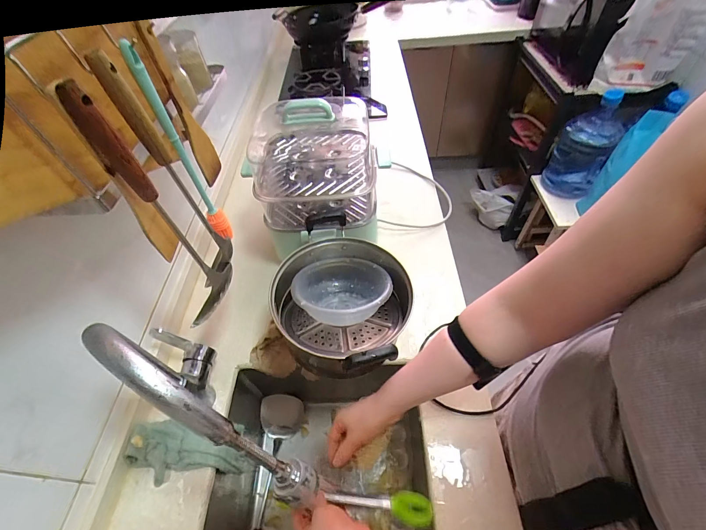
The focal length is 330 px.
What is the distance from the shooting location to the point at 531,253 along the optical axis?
1721mm

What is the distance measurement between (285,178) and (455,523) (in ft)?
2.061

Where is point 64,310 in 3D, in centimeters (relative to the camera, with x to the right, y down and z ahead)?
(-45.4, 7.1, 51.2)

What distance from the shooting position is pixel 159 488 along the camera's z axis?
1.638ft

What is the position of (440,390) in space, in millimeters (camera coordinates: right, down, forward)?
(118, 170, 442)

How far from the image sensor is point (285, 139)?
703 millimetres

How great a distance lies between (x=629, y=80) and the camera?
112.2 cm

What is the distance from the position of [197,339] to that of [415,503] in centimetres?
48.1

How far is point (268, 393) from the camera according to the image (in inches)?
29.66

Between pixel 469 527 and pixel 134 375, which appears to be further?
pixel 469 527

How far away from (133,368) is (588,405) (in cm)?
42.2

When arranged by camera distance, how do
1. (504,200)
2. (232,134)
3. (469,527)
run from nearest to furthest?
1. (469,527)
2. (232,134)
3. (504,200)

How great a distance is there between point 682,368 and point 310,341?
43.2 cm

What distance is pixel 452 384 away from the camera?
0.436m

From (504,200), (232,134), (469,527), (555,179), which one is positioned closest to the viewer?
(469,527)

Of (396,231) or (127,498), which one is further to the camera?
(396,231)

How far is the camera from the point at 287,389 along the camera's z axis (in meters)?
0.761

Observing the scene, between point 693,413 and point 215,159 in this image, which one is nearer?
point 693,413

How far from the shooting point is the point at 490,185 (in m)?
2.081

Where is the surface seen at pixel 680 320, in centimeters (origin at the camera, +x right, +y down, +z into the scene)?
(22.1, 3.7, 21.9)

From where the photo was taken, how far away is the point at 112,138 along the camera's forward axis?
0.977ft

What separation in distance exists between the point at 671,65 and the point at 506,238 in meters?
0.929

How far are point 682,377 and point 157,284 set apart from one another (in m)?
0.696
